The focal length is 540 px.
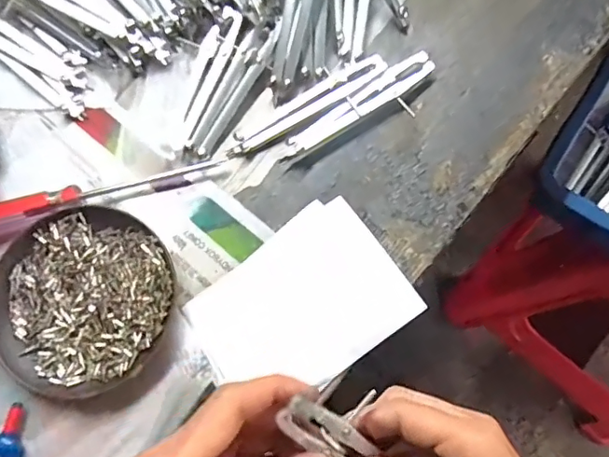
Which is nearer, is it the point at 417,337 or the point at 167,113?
the point at 167,113

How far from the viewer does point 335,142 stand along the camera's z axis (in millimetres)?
376

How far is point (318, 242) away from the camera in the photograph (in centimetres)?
36.3

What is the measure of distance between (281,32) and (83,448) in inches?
11.86

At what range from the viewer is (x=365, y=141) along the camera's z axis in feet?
1.239

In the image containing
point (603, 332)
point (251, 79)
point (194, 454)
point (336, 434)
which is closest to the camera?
point (194, 454)

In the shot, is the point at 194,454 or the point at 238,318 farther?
the point at 238,318

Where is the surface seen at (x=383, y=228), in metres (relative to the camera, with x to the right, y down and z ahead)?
(0.053, 0.000, 0.363)

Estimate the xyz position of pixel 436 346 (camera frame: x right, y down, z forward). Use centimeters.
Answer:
(23.1, 20.6, 94.4)

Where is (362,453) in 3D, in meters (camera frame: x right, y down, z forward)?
(0.029, 0.111, 0.267)

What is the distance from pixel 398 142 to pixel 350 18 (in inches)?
3.87

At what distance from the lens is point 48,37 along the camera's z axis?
0.394m

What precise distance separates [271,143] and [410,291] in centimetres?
14.0

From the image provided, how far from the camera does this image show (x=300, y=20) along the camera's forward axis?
375 mm

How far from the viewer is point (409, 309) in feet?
1.147

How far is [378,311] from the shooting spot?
13.80 inches

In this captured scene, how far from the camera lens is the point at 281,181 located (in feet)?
1.229

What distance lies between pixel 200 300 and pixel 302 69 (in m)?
0.176

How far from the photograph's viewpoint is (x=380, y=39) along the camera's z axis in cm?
39.9

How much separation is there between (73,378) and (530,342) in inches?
26.05

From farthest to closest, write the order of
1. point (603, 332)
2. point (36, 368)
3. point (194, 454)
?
point (603, 332) > point (36, 368) > point (194, 454)

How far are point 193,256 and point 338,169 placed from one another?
0.115 meters
